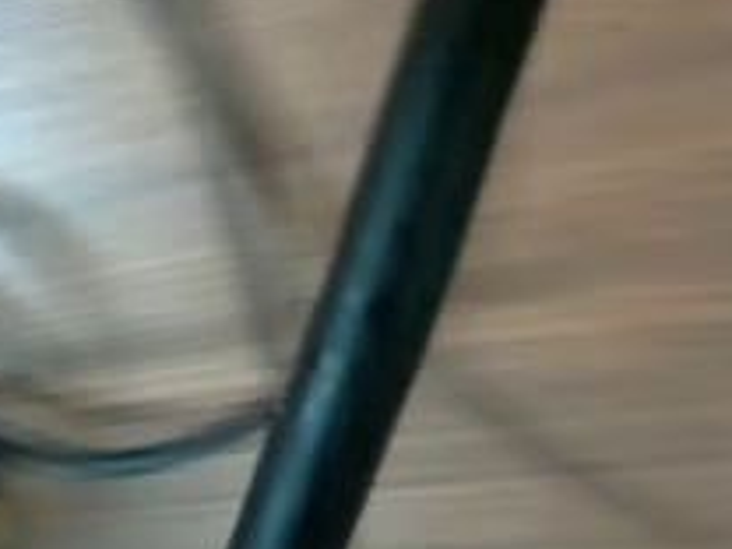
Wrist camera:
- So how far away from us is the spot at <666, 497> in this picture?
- 0.232 m.
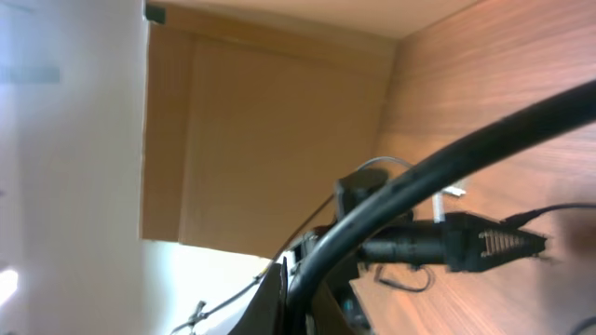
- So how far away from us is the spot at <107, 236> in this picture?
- 2.294 m.
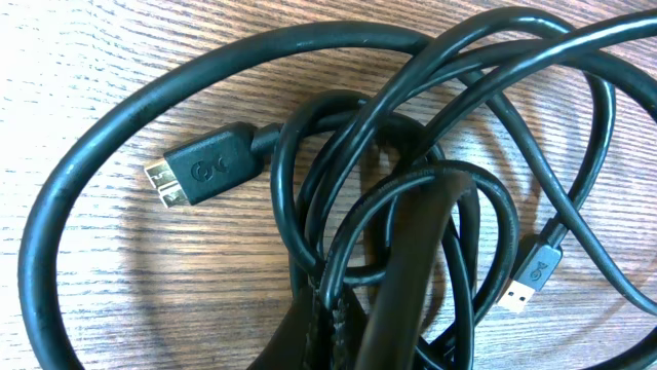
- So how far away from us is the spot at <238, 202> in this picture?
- 0.094 m.
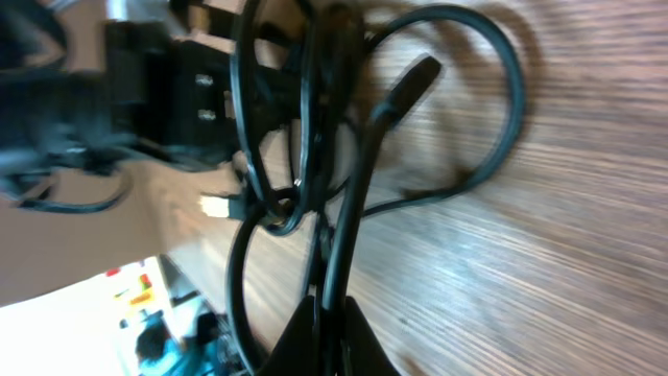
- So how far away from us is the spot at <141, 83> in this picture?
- 0.172 m.
